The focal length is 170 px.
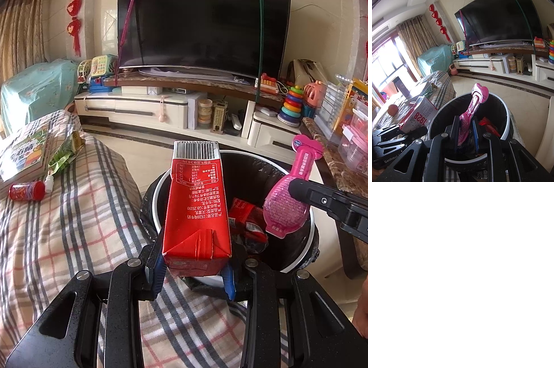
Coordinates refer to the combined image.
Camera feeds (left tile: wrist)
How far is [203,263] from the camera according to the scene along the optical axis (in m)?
0.07

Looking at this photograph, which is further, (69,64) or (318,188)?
(69,64)

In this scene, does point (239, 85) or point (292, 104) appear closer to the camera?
point (292, 104)

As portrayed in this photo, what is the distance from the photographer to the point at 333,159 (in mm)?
378

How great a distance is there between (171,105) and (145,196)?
97.1 centimetres

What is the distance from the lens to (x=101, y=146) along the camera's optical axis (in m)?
0.34

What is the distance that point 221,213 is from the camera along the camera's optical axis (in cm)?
8.4

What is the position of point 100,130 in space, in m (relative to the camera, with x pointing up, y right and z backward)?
(0.470, -0.749, -1.378)

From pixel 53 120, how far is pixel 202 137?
0.89 metres

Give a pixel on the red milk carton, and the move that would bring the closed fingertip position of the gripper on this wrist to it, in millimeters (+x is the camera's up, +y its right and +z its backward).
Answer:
(197, 209), offset (24, 1, 43)

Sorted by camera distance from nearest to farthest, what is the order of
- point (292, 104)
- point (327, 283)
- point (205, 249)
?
point (205, 249) < point (327, 283) < point (292, 104)

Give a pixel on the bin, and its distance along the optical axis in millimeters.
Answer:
[311, 241], 146 millimeters

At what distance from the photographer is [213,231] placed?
7.8 centimetres

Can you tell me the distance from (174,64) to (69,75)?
1050 millimetres

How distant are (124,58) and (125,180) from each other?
139.3 cm

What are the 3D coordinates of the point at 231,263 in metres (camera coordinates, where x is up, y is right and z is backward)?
(-0.040, 0.023, -0.079)

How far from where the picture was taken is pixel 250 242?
0.24 m

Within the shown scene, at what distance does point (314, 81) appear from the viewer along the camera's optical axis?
73.0cm

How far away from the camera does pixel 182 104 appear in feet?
3.35
